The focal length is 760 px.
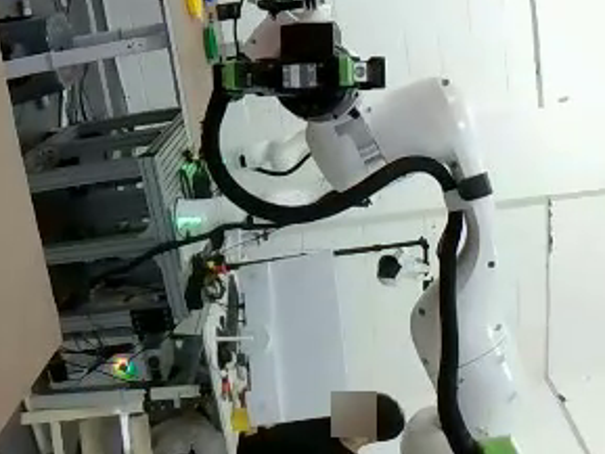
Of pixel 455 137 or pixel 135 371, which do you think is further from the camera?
pixel 135 371

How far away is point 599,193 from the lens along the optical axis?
3968 mm

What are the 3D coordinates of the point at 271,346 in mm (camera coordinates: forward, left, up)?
(2830, 115, -448)

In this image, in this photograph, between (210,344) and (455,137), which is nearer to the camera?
(455,137)

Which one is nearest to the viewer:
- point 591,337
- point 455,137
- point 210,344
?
point 455,137

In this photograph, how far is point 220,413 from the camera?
8.553ft

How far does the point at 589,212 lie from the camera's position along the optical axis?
4.00 m

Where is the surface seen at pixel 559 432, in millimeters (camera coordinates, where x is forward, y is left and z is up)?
(3811, -1394, -1073)

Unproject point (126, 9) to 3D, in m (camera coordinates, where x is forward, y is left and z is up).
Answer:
(3.680, 0.874, 1.115)

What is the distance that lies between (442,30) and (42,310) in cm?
318.8

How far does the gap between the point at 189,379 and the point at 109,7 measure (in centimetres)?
205.0

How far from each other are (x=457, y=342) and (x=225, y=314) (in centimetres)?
194.4

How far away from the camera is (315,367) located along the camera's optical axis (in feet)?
9.36

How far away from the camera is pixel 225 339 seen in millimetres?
2676

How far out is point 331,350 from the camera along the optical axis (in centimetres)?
282.9

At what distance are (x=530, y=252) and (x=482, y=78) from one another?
3.270ft

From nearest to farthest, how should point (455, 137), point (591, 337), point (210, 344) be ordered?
point (455, 137) → point (210, 344) → point (591, 337)

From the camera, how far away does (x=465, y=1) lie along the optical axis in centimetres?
371.7

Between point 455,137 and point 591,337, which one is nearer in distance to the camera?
point 455,137

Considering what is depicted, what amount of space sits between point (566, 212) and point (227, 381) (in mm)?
2271

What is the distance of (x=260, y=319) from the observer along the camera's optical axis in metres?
2.80

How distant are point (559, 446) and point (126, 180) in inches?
103.40

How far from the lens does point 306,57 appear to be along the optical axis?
2.464 ft
